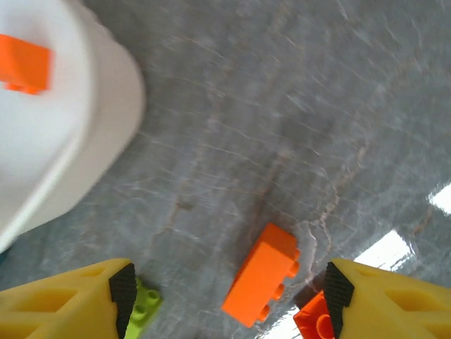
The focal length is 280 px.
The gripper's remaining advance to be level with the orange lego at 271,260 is 3.8 centimeters.
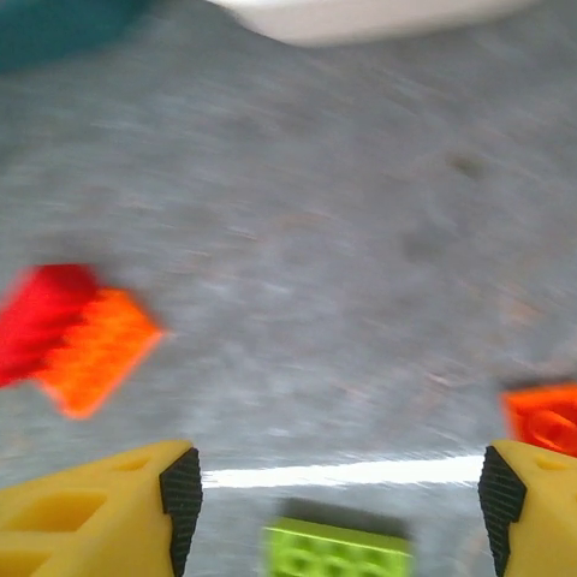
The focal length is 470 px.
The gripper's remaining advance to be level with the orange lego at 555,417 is 7.0 centimeters.
